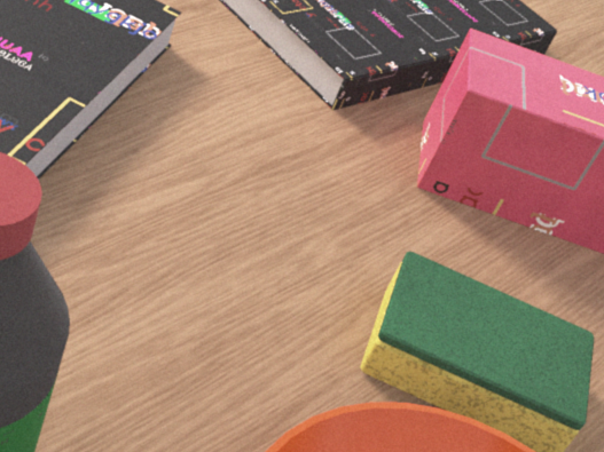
How far away from the viewer does the spot at pixel (14, 260) sit? Tell me briefly.
Roughly 12.0 inches from the viewpoint.

closest to cam between the box at (557, 148) and the book at (366, 8)? Tell me briefly.
The box, by the look of it.

Can you see whether the spot at pixel (488, 212) or the sponge at (481, 355) is farther from the camera? Answer in a sentence.
It would be the spot at pixel (488, 212).

Can you estimate how far the spot at pixel (183, 58) is from the sponge at (481, 355)? Tell me briefly.
Roughly 10.2 inches.

